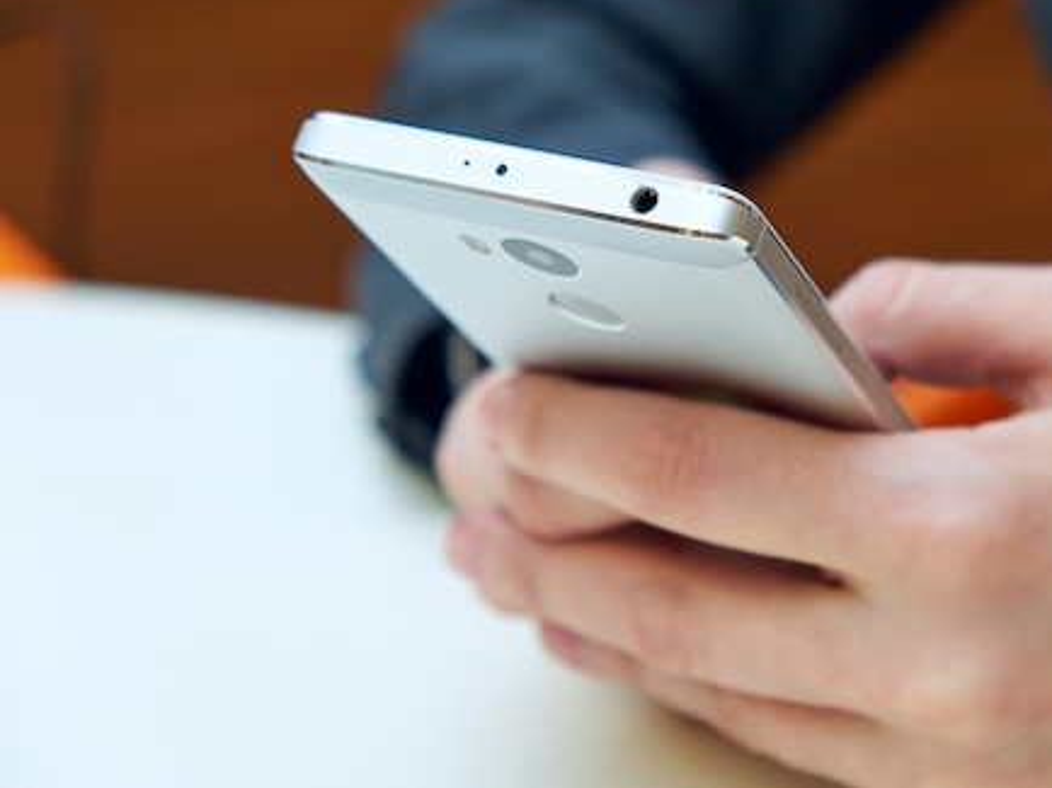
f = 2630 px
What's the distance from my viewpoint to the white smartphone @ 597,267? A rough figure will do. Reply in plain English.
Relative to the camera, the white smartphone @ 597,267 sits at a depth of 37 centimeters.
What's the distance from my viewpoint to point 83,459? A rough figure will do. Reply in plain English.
Relative to the camera, point 83,459 sits at a depth of 53 centimeters.
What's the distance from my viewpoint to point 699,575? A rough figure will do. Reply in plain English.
Relative to the camera, point 699,575 sits at a depth of 43 centimeters.
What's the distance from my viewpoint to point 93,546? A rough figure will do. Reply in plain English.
Relative to the camera, point 93,546 sits at a depth of 51 centimeters.
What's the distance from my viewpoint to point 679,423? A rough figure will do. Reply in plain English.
Relative to the camera, point 679,423 sits at a depth of 41 centimeters.
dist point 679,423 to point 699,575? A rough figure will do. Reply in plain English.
The direct distance between point 679,423 and point 699,575 works out to 3 centimeters.
